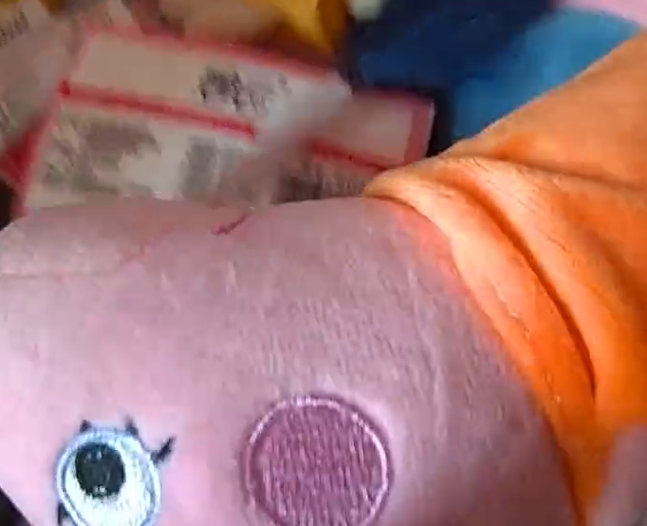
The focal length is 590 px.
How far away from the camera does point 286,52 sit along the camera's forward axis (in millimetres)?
185

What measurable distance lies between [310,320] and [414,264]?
0.056ft

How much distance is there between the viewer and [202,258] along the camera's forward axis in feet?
0.26

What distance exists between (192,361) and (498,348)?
41 millimetres

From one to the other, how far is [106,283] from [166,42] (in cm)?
12.4

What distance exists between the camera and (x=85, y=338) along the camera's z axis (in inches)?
2.91

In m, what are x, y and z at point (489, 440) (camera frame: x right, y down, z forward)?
(0.022, 0.023, 0.072)

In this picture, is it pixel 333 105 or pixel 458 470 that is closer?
pixel 458 470

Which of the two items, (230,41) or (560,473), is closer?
(560,473)

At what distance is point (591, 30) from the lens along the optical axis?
184 mm

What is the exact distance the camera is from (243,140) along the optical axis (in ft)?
0.55

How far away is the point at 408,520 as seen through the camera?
6.9cm

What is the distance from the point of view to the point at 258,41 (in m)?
0.19

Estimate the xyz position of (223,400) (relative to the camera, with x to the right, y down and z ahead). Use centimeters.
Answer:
(-1.3, 1.7, 7.2)

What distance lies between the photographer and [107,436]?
71 millimetres

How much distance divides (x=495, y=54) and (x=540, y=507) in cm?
15.7

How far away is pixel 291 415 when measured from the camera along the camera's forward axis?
7.2 centimetres

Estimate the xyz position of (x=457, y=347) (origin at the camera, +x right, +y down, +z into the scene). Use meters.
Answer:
(0.018, 0.011, 0.076)

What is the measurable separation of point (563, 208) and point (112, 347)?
6.9 cm

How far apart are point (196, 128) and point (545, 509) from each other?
5.45 inches
